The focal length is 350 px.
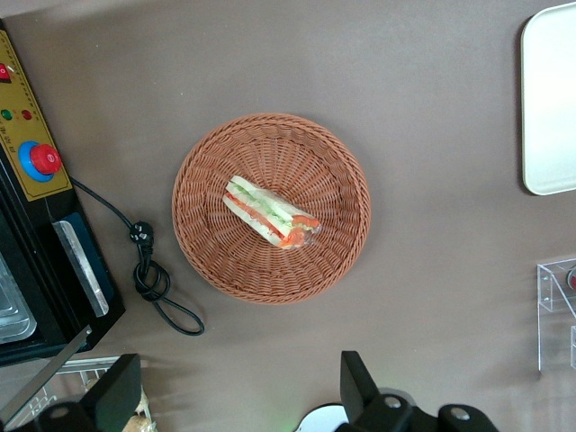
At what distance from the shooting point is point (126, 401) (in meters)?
0.128

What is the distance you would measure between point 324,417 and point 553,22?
0.745 meters

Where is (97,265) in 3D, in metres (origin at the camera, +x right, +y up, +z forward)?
(-0.311, -0.074, 0.561)

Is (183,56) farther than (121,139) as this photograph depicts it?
No

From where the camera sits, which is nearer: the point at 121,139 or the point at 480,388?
the point at 121,139

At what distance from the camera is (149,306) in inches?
24.59

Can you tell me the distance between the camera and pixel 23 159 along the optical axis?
463mm

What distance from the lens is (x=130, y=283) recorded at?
2.011ft

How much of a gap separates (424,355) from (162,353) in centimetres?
48.9

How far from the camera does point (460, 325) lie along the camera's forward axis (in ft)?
2.052

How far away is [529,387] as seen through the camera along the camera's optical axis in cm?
66.0

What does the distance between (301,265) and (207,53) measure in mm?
355

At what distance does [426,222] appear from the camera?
574 millimetres

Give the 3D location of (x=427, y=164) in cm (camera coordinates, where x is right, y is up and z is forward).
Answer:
(21.6, 8.8, 54.7)

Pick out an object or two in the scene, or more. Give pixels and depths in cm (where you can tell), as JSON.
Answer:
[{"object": "sandwich", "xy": [269, 212], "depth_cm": 46.6}, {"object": "black cable", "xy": [148, 274]}, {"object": "red button", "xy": [42, 159], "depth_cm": 48.9}]

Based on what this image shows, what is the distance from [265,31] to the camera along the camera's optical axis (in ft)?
1.635

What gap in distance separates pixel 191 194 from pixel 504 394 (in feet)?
2.254

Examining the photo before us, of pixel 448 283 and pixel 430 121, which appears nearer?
pixel 430 121
